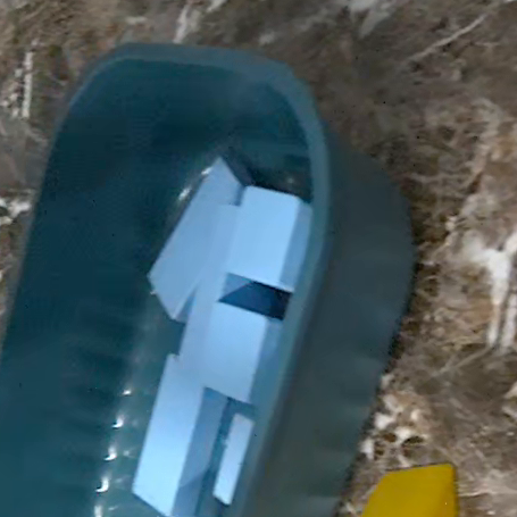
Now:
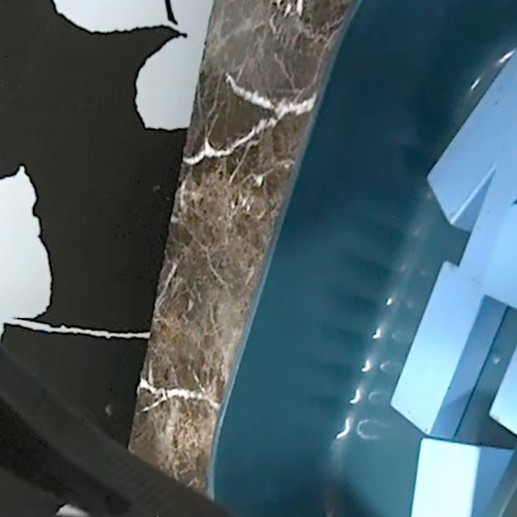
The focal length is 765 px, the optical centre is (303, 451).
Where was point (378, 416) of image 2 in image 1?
[124, 502]
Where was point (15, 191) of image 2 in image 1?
out of view
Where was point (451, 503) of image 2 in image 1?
out of view
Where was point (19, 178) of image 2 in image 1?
out of view
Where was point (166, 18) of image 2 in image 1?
out of view
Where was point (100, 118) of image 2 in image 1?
out of view
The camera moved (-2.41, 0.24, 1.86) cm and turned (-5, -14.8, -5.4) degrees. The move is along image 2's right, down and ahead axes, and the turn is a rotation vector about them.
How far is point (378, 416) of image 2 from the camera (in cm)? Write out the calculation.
Same point in image 1: (124, 502)
Lens distortion: small
With the camera's turn undone = (124, 502) rotated by (5, 14.8, 5.4) degrees = (324, 427)
Disparity in x = 324 - 378 = -54 px
Pixels from centre = 324 - 303 = 21 px
Depth = (focal length * move right - pixels from centre * move ahead) / disparity = (765 * (-2.41) - 21 * 1.86) / (-54) = (-1843.65 - 39.06) / (-54) = -1882.71 / (-54) = 34.9 cm
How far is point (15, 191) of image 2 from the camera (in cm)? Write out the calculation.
Same point in image 1: out of view, so can't triangulate
Depth ≈ 58.1 cm
